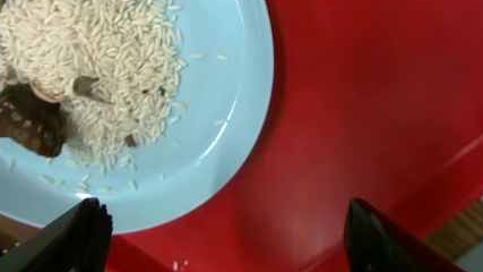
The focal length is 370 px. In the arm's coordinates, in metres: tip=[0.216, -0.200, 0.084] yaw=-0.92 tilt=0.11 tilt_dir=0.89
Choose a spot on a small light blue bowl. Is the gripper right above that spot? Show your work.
Small light blue bowl: at (189, 164)
Where the gripper would land: (230, 94)
Error right in the picture ≈ -0.021 m
Error up in the picture ≈ -0.041 m
Picture right, in the arm's axes = (cos(yaw), sin(yaw)) = (cos(-0.92), sin(-0.92)) = (0.606, -0.796)
Picture up, in the arm's axes = (-sin(yaw), cos(yaw)) = (0.796, 0.606)
Move = error right · picture right + error up · picture up = -0.021 · (0.606, -0.796) + (-0.041) · (0.796, 0.606) = (-0.045, -0.008) m
Target = tip + move = (0.216, -0.200) + (-0.045, -0.008) = (0.171, -0.208) m
Distance to move = √((-0.045)² + (-0.008)²) = 0.046 m
Lined up (within 0.02 m)? 0.046 ≥ 0.02, so no
